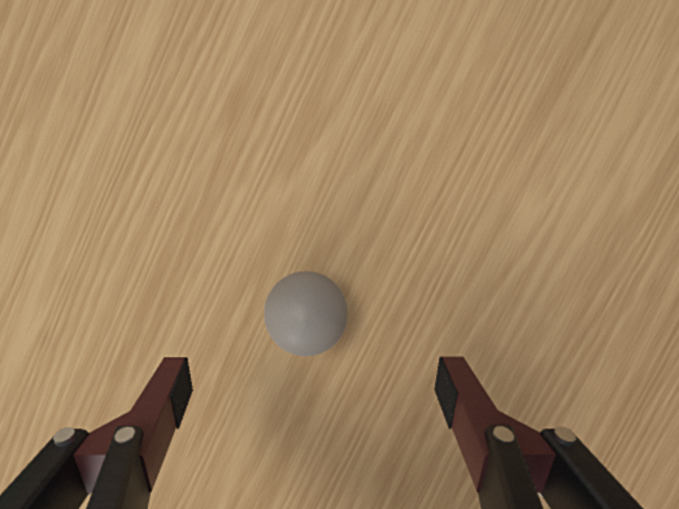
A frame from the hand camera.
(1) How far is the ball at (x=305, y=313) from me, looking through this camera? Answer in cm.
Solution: approximately 17.2 centimetres
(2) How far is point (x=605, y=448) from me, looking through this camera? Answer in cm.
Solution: approximately 22.1 centimetres
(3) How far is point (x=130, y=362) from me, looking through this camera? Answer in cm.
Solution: approximately 21.2 centimetres
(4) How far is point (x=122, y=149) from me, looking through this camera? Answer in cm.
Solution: approximately 20.4 centimetres
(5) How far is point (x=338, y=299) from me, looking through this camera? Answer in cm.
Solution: approximately 18.2 centimetres
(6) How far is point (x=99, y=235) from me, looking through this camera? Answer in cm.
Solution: approximately 20.6 centimetres
